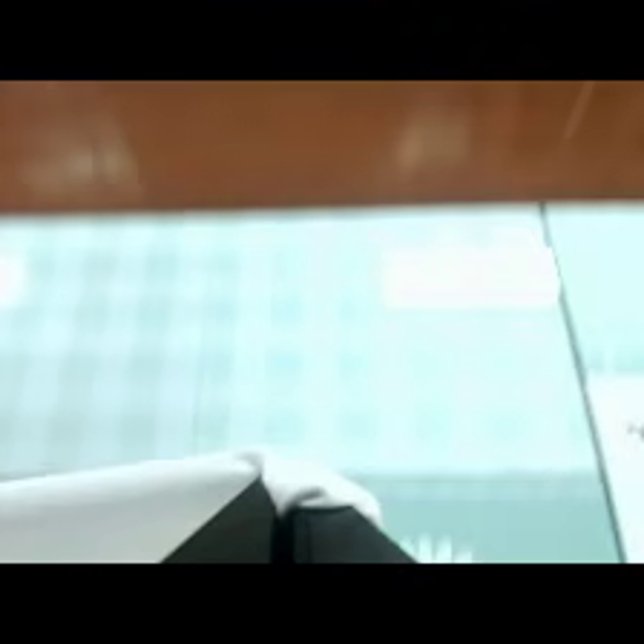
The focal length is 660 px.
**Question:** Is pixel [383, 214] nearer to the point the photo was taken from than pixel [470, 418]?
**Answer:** No

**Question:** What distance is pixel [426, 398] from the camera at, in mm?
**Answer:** 709 millimetres

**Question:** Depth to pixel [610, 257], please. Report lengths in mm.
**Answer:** 782 millimetres

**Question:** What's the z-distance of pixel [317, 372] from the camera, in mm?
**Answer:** 731 millimetres

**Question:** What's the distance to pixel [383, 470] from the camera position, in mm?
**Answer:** 669 millimetres

